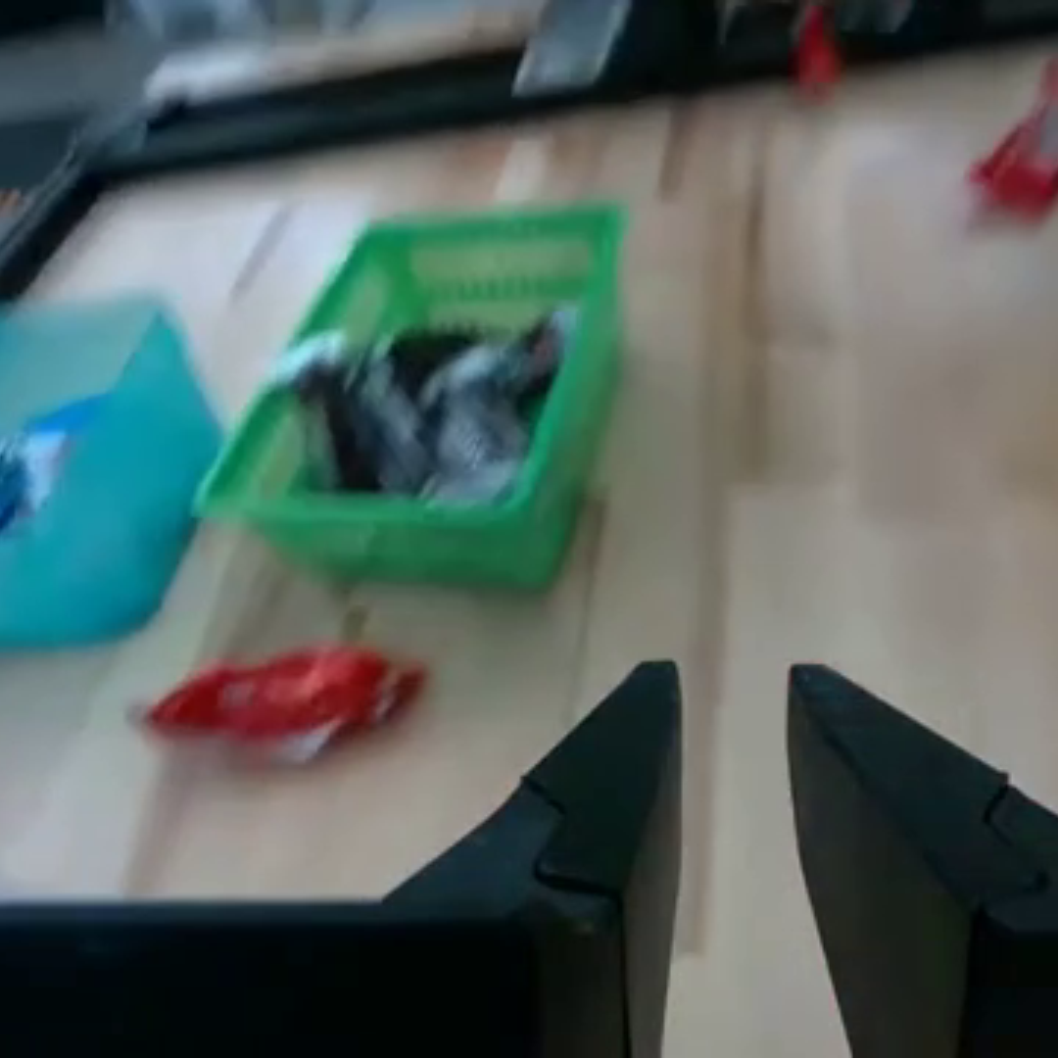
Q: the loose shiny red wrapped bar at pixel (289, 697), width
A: From the image, the width of the loose shiny red wrapped bar at pixel (289, 697) is estimated at 3.2 centimetres.
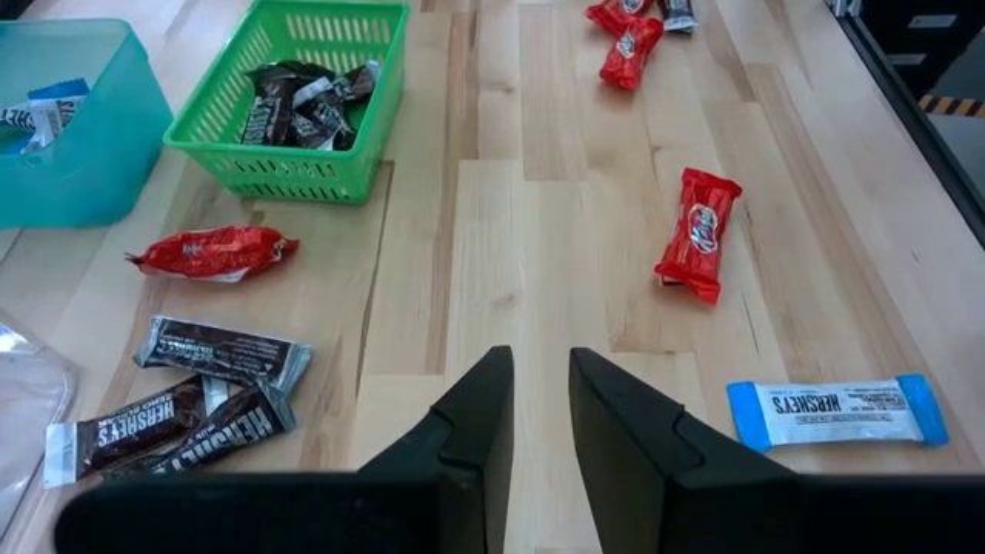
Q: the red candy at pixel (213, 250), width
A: From the image, the width of the red candy at pixel (213, 250) is estimated at 2.9 centimetres.
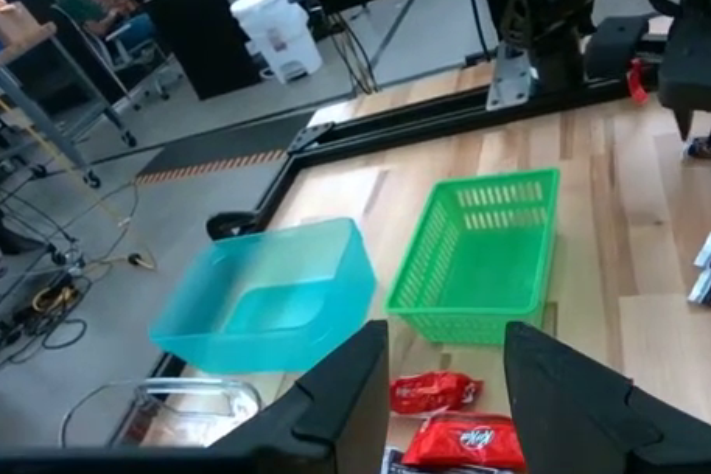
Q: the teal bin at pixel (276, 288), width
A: From the image, the width of the teal bin at pixel (276, 288) is estimated at 20.5 centimetres.
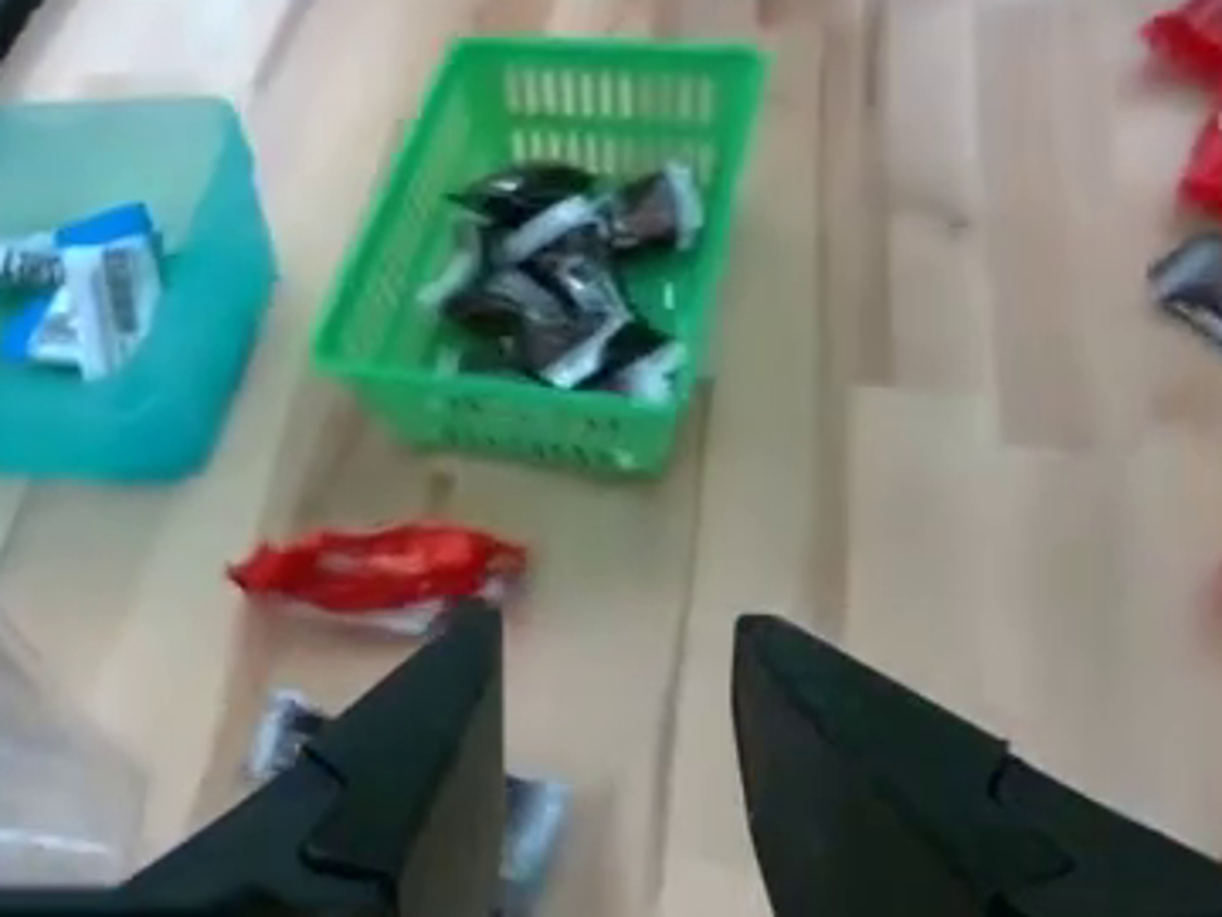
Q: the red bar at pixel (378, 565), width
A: From the image, the width of the red bar at pixel (378, 565) is estimated at 2.6 centimetres.
